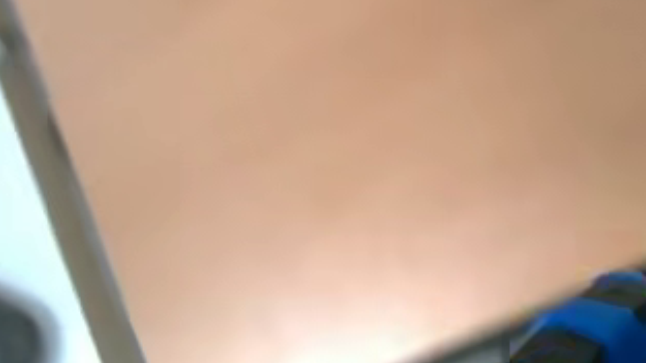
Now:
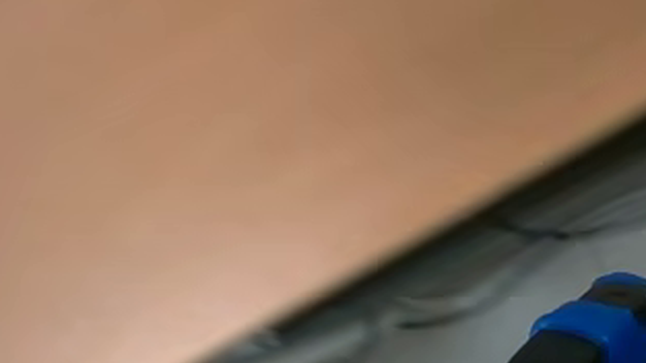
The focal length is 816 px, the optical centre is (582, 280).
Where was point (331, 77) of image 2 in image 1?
[502, 140]
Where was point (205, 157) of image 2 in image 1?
[381, 203]
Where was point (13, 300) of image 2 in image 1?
[203, 311]
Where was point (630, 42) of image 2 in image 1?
out of view
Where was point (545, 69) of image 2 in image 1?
out of view
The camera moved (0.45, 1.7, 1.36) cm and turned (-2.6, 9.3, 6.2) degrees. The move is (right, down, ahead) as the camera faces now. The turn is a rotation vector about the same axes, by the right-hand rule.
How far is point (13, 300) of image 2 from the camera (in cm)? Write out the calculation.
Same point in image 1: (203, 311)
Lens distortion: too large to triangulate
Estimated depth ≈ 45.8 cm
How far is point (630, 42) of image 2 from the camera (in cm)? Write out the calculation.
Same point in image 1: out of view, so can't triangulate
Estimated depth ≈ 39.2 cm
